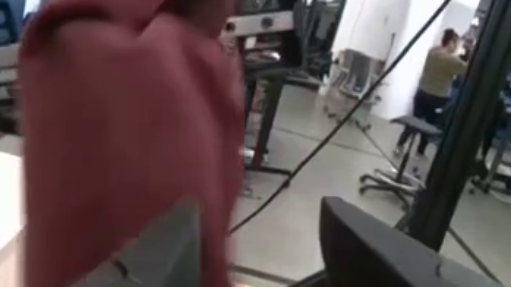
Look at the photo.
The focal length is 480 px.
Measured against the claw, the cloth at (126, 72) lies left.
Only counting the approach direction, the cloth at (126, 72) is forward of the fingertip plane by 2.3 cm.
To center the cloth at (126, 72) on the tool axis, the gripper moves 3.2 cm left and 2.8 cm up.
